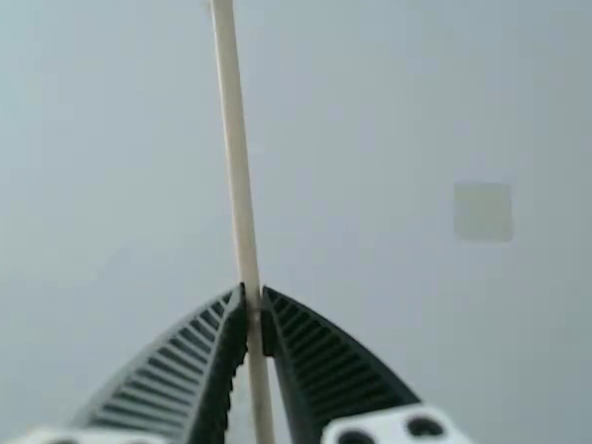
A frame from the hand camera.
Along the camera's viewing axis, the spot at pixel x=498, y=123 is four hundred twenty-six millimetres out.
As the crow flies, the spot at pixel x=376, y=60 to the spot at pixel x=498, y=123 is one hundred thirty millimetres.
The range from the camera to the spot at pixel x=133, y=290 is four hundred eight millimetres.
